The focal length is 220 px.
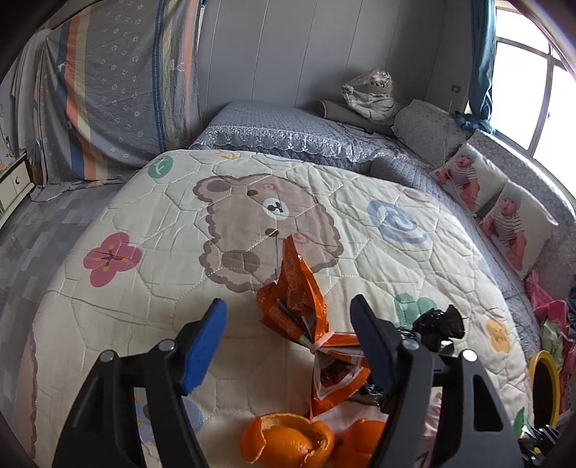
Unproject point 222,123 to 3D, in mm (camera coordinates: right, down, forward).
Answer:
(-349, -647, 1018)

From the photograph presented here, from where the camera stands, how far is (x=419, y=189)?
844 mm

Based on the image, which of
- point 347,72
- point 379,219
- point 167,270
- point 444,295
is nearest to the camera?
point 167,270

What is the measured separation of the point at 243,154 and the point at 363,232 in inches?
11.29

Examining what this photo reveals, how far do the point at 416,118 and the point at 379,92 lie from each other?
0.392 metres

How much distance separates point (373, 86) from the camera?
4.611 ft

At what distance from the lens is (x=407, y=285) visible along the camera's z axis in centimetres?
25.1

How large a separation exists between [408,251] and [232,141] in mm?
991

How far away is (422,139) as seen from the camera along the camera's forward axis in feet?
4.540

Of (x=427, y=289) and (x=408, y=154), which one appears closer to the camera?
(x=427, y=289)

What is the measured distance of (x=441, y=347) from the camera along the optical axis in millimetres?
156

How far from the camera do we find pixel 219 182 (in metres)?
0.341

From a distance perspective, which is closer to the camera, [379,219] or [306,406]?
[306,406]

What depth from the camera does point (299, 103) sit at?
1.736 meters

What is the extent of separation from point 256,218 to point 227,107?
4.871 feet

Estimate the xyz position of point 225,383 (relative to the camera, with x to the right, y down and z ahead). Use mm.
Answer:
(-50, 111, 147)

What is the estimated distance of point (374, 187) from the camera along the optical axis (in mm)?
424

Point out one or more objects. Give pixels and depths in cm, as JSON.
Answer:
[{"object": "orange wrapper", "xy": [299, 310], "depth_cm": 15.1}, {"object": "quilt", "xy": [144, 288], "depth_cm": 18.7}]
